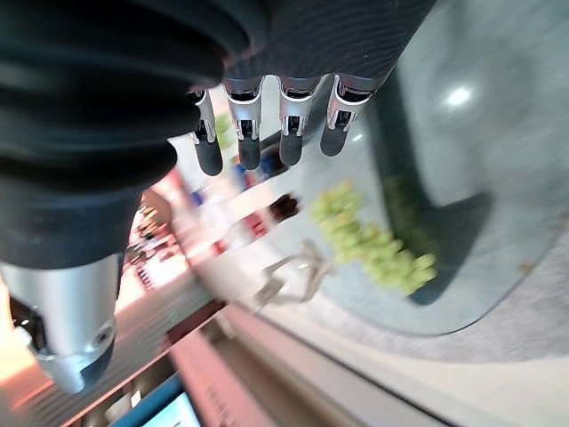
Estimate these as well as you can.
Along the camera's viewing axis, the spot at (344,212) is 520 mm out.
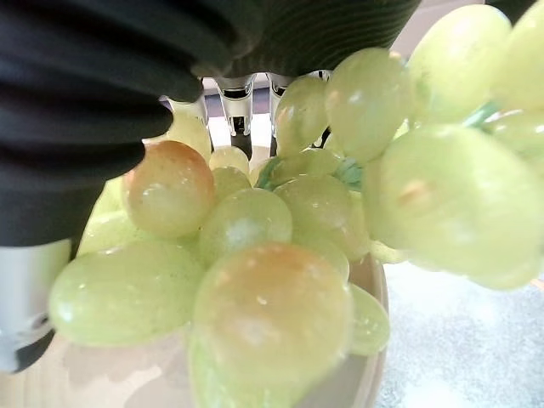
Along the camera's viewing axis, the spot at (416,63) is 73 mm out.
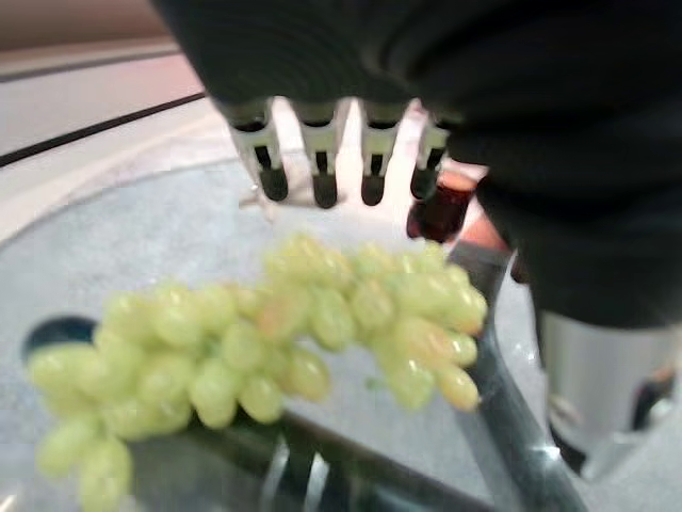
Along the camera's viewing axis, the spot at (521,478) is 184 mm out.
